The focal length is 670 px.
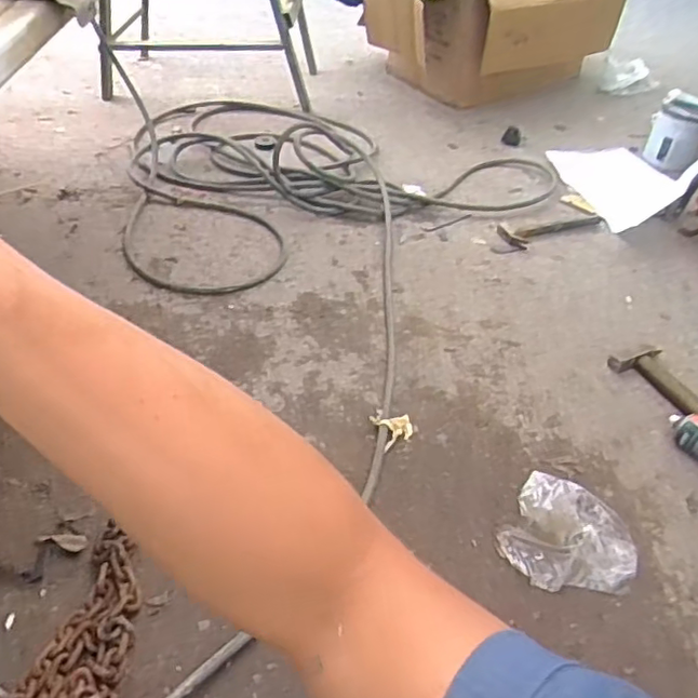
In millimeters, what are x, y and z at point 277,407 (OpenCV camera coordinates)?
(-141, 116, 1310)

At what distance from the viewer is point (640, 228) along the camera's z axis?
172.5cm

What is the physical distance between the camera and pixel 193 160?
6.420 ft

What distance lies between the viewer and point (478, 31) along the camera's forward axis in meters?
2.025

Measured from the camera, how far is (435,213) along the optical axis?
1.794 metres

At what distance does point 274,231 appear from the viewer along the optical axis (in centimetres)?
173.3

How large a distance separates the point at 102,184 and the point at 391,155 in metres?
0.849

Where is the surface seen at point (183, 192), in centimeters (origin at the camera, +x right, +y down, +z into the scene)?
(-45.9, -43.2, 184.8)

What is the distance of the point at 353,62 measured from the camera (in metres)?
2.478

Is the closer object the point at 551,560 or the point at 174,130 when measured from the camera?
the point at 551,560

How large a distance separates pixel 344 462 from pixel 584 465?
447mm

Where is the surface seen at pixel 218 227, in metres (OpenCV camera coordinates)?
(-0.338, -0.315, 1.731)

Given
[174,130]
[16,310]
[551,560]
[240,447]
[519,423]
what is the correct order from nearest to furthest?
[16,310], [240,447], [551,560], [519,423], [174,130]

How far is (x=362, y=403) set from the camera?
4.300ft

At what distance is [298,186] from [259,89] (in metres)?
0.725

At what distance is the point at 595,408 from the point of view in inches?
51.49

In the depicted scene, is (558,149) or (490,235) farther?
(558,149)

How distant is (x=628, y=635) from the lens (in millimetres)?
1020

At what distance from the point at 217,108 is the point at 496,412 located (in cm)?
141.4

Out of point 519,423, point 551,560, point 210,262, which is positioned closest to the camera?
point 551,560

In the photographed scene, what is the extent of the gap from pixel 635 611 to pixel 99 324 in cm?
106.2

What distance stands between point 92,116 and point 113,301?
37.86 inches

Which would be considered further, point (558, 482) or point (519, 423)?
point (519, 423)
